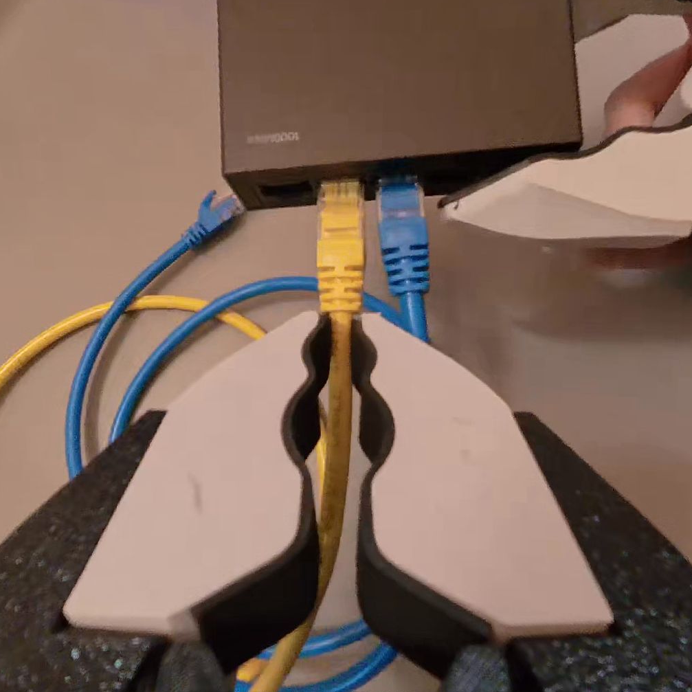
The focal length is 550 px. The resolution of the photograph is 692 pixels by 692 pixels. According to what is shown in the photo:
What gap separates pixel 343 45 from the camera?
134mm

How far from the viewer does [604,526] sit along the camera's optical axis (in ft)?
0.242

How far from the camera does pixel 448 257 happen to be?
0.252 metres

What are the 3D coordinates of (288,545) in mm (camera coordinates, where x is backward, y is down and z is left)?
(-70, 26, 8)

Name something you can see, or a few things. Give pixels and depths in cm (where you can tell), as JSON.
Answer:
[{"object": "black switch", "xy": [392, 49], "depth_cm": 13.3}, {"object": "loose blue plug", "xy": [214, 213], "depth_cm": 25.3}, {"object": "yellow cord", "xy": [339, 420]}]

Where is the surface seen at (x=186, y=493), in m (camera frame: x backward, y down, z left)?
(-0.077, 0.021, 0.023)

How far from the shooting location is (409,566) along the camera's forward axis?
68 mm

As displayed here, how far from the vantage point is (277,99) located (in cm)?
13.4

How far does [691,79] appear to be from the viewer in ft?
0.528

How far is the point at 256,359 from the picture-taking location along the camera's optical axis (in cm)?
10.7

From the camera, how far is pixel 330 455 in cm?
13.8
